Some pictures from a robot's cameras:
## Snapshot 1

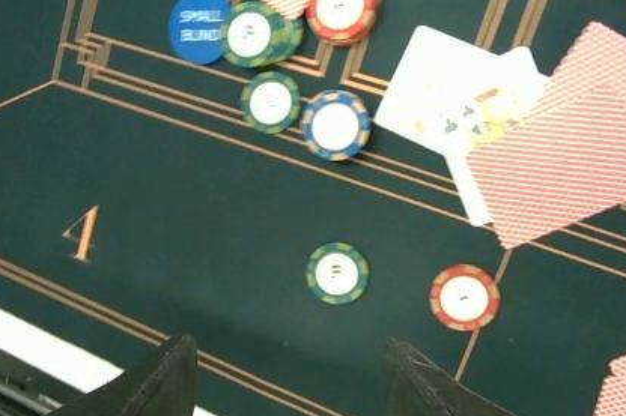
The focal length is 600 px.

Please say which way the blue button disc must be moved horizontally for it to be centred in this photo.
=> right
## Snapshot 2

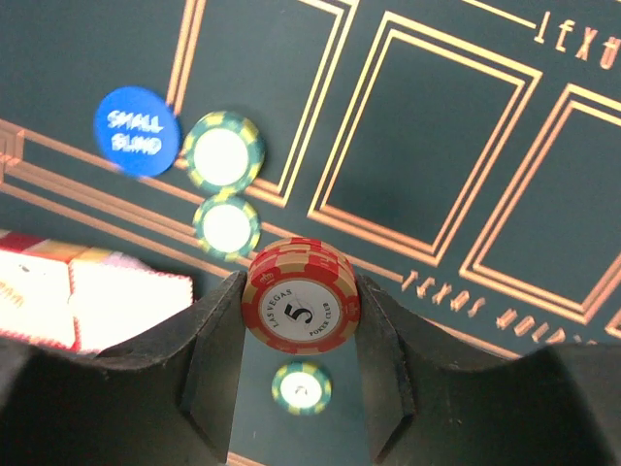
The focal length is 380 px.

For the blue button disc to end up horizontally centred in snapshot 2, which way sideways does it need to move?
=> right
